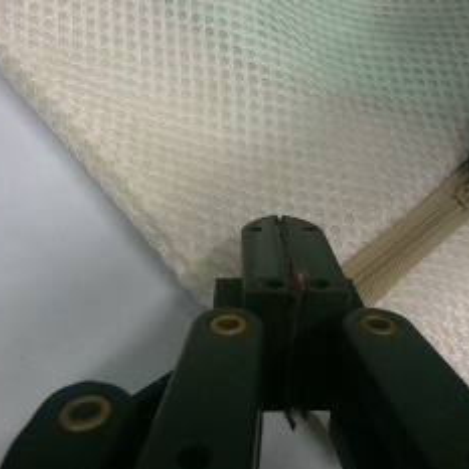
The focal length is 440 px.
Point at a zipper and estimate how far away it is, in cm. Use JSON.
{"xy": [457, 200], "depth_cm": 13.1}
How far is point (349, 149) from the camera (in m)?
0.135
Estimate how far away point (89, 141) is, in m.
0.124
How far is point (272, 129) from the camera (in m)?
0.134
